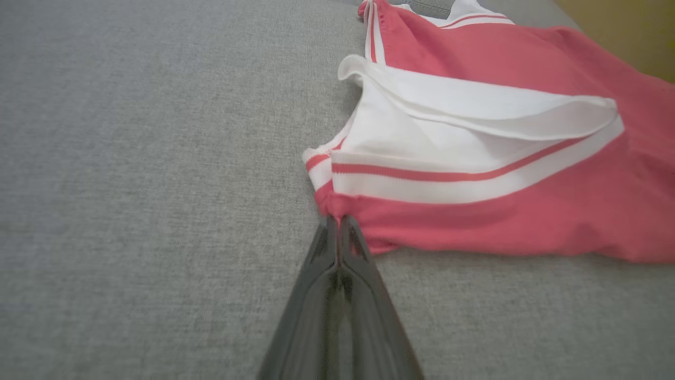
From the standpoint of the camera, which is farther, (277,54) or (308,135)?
(277,54)

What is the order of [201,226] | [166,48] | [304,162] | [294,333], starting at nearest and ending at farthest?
[294,333]
[201,226]
[304,162]
[166,48]

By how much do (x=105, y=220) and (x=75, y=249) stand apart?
1.2cm

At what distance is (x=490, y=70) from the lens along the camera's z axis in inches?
7.04

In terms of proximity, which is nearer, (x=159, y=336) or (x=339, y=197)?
(x=159, y=336)

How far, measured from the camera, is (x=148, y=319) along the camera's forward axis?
0.251 ft

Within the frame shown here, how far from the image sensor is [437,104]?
13.4cm

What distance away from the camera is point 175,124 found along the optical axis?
116mm

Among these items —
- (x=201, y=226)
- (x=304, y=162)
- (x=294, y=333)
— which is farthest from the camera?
(x=304, y=162)

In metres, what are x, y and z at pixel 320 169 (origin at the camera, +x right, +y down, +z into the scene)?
(-0.007, -0.013, 0.108)

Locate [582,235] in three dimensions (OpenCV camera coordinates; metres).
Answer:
(0.110, 0.015, 0.111)

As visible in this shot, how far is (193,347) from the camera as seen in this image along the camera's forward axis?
0.247 ft

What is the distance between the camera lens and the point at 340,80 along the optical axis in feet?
0.510

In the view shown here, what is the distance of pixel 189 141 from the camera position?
112 millimetres

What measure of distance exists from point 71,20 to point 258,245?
0.206m

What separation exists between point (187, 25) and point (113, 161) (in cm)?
12.1

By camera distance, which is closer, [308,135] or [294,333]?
[294,333]

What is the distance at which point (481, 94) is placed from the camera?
0.458 ft

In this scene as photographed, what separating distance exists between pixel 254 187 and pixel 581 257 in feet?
0.504

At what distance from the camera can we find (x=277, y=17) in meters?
0.196

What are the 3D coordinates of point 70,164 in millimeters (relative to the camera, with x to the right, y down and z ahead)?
(-105, -14, 97)

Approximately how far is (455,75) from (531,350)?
0.538ft

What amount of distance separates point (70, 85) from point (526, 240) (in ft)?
0.735
